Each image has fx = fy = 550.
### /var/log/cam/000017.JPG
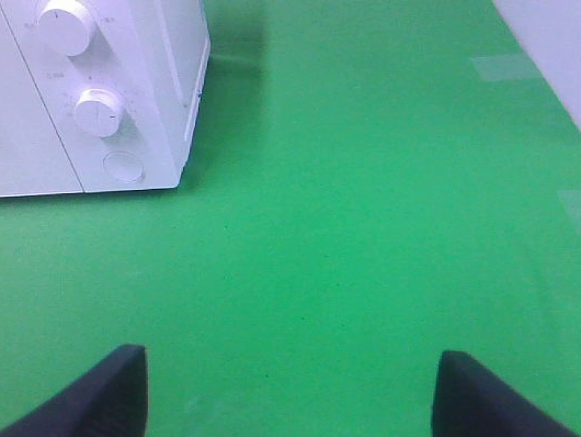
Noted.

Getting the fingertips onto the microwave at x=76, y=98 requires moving seventeen centimetres left, two centimetres up and thirty-six centimetres forward.
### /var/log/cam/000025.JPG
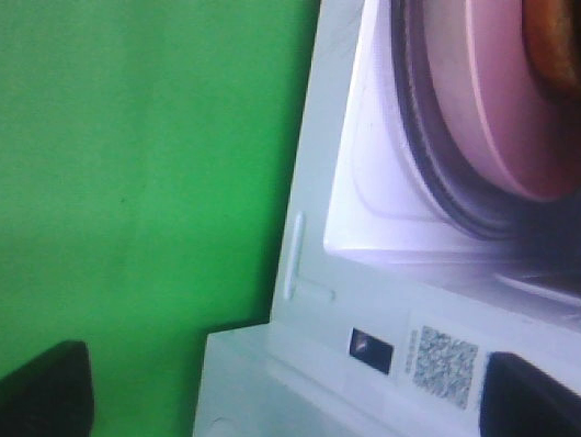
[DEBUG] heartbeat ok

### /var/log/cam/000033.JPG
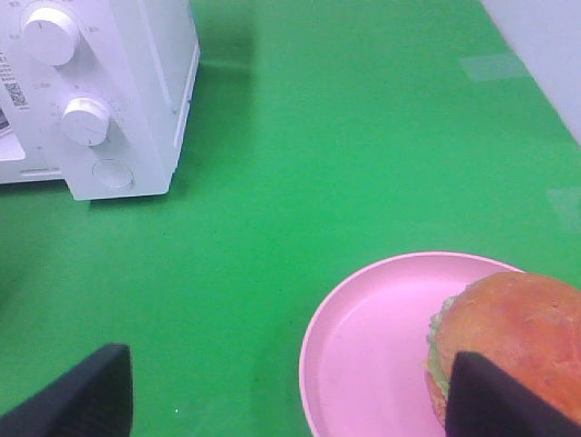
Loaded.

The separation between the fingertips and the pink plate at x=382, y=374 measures twenty-nine centimetres.
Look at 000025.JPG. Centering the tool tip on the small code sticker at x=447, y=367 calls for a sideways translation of five centimetres right.
